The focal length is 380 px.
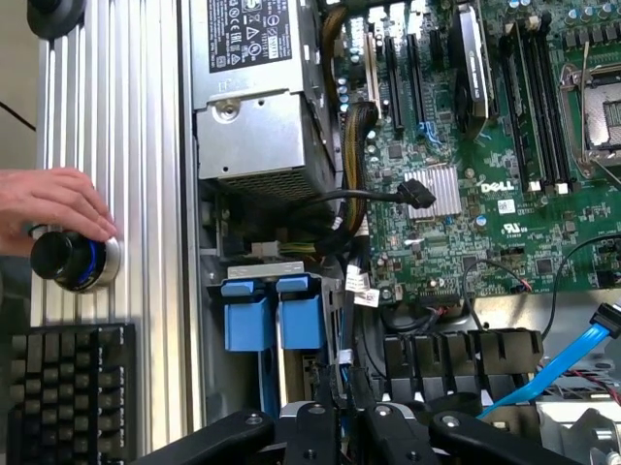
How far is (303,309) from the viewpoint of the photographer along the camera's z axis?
20.9 centimetres

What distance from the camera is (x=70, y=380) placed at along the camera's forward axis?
36.4cm

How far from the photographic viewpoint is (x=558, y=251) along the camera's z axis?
1.036 ft

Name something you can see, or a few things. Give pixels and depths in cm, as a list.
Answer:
- disk (249, 326): 21.3 cm
- keyboard (68, 396): 36.1 cm
- knob (74, 261): 36.6 cm

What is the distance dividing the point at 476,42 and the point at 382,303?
0.716 feet

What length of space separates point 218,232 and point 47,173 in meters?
0.252

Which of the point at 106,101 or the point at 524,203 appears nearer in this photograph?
the point at 524,203

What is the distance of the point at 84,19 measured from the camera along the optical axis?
0.462 m

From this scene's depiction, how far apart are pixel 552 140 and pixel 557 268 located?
4.25 inches

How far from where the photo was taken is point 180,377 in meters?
0.383

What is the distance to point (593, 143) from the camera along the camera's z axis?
317 millimetres

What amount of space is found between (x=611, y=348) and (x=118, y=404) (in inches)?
16.30

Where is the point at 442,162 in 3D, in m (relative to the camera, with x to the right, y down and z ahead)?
(0.119, -0.067, 0.341)

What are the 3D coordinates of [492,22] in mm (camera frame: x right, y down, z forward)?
(169, -198, 349)

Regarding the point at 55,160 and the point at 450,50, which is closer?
the point at 450,50

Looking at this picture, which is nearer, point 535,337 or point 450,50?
point 535,337

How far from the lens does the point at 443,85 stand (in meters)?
0.350

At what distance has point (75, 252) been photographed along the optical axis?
1.205 ft
